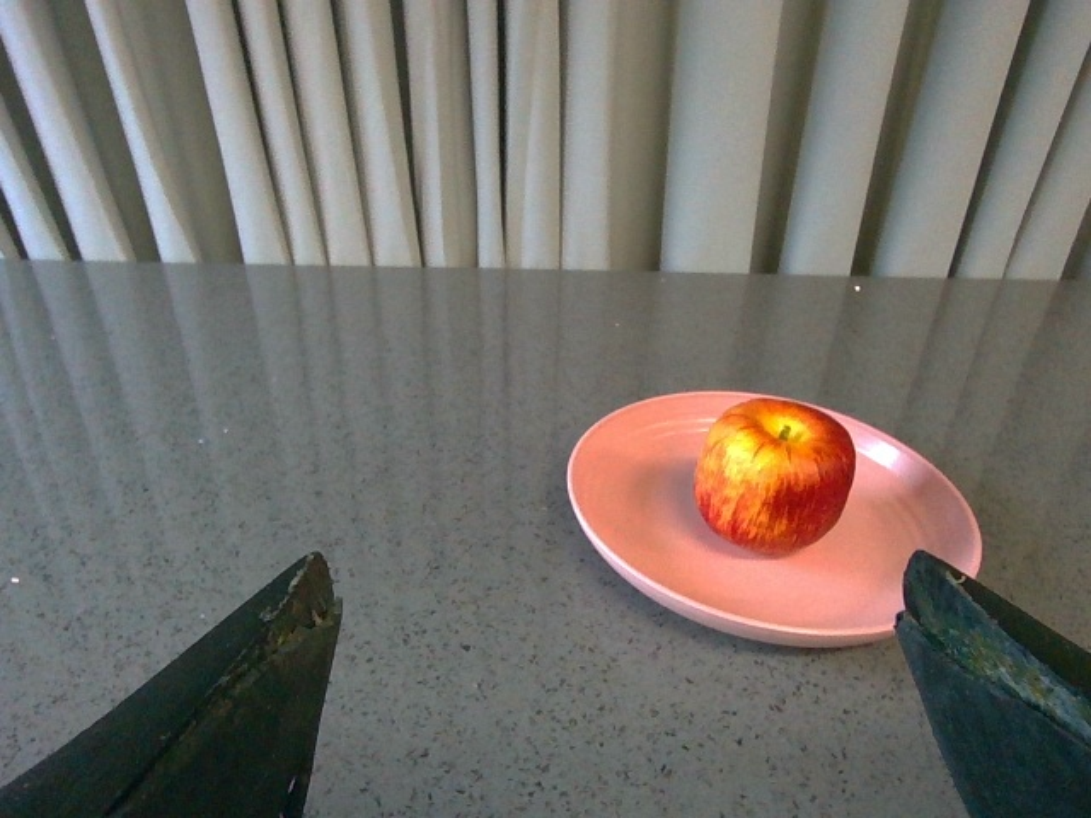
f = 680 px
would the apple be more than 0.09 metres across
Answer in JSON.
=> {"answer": false}
